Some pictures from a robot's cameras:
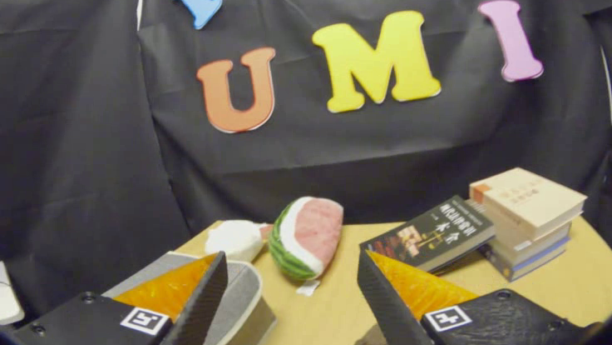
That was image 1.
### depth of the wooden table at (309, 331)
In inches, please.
approx. 15 inches

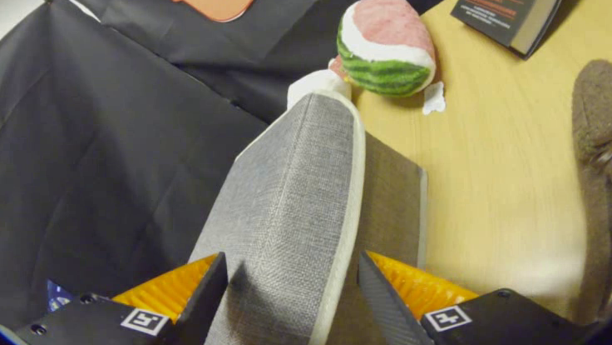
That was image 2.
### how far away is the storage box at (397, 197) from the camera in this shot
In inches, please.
approx. 9 inches

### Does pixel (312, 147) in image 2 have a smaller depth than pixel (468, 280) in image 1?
yes

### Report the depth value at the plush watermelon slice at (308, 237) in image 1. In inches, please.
approx. 21 inches

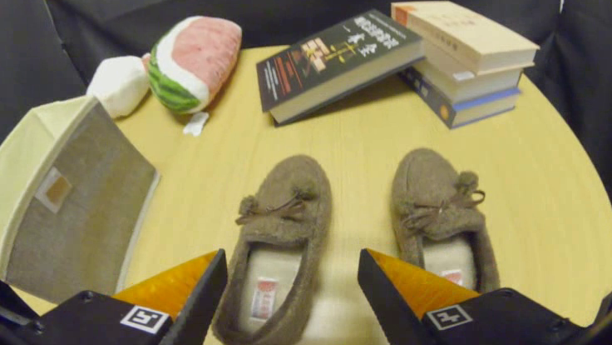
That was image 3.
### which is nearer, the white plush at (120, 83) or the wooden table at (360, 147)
the wooden table

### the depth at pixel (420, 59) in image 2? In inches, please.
approx. 11 inches

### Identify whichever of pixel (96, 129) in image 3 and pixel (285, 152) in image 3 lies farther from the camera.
pixel (285, 152) in image 3

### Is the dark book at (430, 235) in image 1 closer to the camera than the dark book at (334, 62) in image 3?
no

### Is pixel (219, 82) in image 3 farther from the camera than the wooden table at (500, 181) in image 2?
yes

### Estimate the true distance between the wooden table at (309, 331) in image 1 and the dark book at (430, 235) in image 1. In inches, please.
approx. 12 inches

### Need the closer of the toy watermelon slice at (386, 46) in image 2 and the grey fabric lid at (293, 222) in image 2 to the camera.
the grey fabric lid

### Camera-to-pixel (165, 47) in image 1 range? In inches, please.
approx. 37 inches

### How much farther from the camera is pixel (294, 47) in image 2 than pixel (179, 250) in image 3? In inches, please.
18 inches

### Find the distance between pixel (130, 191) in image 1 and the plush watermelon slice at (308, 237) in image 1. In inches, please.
approx. 33 inches

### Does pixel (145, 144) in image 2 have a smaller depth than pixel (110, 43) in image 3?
no

